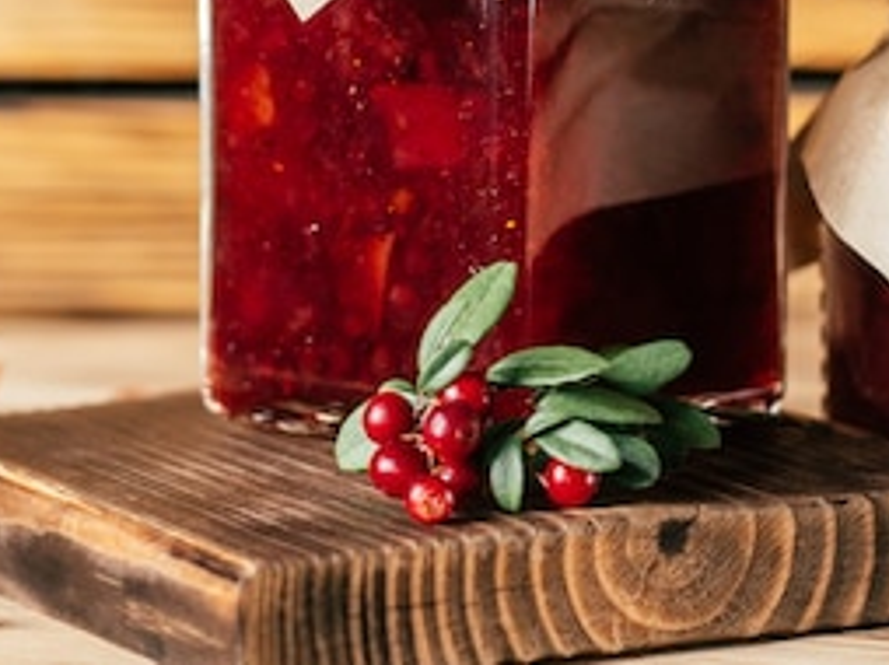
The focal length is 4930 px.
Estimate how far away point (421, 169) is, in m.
0.695
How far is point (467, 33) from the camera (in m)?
0.693
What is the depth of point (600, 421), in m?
0.667
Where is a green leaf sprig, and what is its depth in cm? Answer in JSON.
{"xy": [533, 407], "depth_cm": 68.4}
